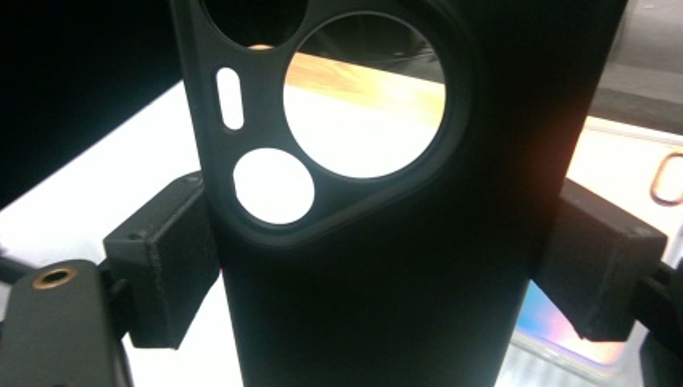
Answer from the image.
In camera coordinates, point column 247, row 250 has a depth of 0.082 m.
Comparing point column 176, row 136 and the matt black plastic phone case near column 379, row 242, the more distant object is point column 176, row 136.
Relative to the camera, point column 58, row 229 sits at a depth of 0.424 m.
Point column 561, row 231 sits 0.077 m from the camera.
